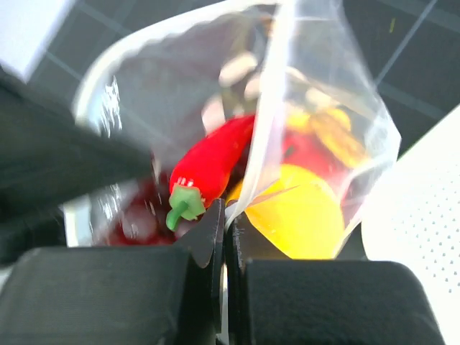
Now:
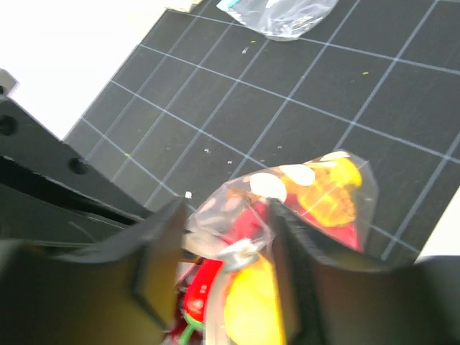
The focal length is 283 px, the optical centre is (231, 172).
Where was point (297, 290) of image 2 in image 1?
on the gripper
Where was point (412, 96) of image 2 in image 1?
[438, 61]
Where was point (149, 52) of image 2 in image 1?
out of view
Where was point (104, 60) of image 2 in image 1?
out of view
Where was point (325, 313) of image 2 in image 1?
on the gripper
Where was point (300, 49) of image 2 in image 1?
out of view
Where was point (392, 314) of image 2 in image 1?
on the gripper
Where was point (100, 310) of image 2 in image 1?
on the gripper
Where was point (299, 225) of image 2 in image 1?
on the gripper
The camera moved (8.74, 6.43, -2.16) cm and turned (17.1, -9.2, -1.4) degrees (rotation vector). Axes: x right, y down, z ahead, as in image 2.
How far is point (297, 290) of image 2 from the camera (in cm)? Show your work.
Match in image 1: it moves with the camera, so can't triangulate
Estimated depth ~ 8.4 cm
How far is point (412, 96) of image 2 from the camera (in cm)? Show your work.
Match in image 1: (438, 61)
Lens distortion: small
Corrected for the turn = (438, 61) rotated by (-17.1, 9.2, 1.4) degrees = (500, 148)
Shift in x = 500 - 412 = 88 px
Pixels from centre = 500 - 231 = 269 px
Depth = (focal length * move right - pixels from centre * move ahead) / shift = (283 * 8.74 - 269 * (-2.16)) / 88 = (2473.42 - (-581.04)) / 88 = 3054.46 / 88 = 34.7 cm
